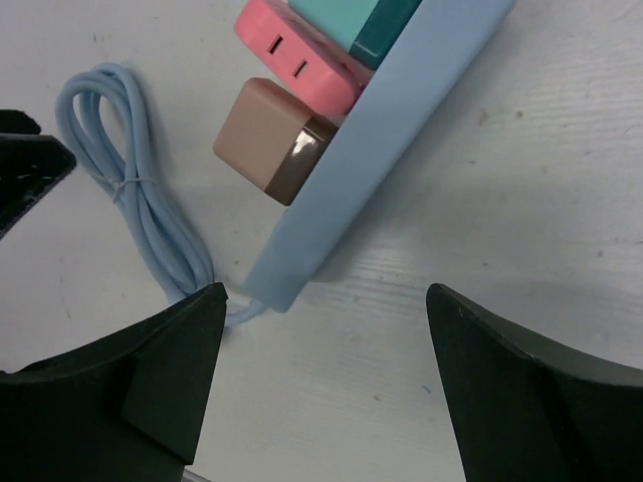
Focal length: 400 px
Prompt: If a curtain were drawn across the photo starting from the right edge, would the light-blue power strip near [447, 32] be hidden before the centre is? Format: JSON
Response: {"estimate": "yes"}

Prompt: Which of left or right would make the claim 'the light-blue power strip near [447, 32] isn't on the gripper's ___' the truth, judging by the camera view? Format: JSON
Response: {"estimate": "left"}

